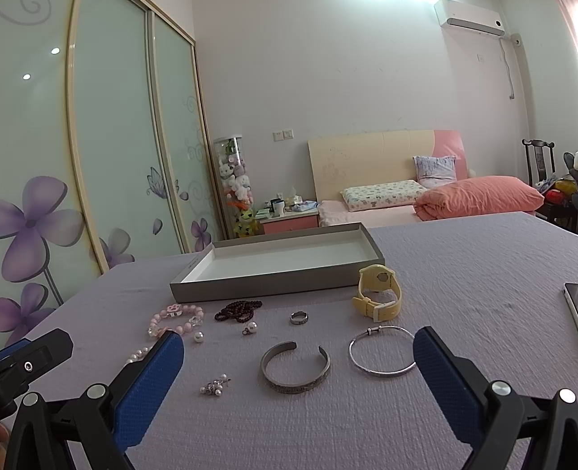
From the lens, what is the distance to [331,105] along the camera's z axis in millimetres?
2258

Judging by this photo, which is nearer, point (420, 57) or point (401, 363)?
point (401, 363)

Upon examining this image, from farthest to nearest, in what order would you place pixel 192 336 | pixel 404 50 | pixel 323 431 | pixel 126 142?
1. pixel 404 50
2. pixel 126 142
3. pixel 192 336
4. pixel 323 431

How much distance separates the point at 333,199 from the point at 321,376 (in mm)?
2256

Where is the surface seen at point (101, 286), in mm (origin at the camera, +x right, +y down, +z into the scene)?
(-453, 116, 546)

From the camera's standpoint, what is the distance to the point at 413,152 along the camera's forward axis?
2.245 meters

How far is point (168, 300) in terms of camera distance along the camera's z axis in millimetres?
427

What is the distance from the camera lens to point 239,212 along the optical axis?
2347mm

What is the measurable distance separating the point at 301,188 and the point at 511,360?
92.72 inches

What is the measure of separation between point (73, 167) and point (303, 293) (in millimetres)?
1001

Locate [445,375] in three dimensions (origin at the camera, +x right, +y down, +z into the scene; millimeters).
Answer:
(52, 46, 72)

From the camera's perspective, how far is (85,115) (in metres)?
0.880

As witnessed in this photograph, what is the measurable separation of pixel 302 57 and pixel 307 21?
0.425 metres

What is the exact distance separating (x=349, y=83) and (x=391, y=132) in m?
0.586

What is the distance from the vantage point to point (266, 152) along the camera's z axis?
240.1 centimetres

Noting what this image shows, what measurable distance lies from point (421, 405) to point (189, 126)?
89.87 inches

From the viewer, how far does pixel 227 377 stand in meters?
0.238

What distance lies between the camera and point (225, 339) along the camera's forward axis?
30.3 centimetres

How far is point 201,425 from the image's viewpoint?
0.599 feet

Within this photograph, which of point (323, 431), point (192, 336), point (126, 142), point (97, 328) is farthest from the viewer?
point (126, 142)

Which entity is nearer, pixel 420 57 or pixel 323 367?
pixel 323 367

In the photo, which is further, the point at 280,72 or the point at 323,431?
the point at 280,72

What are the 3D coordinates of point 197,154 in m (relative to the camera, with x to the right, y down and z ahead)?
(-0.756, -0.672, 2.126)
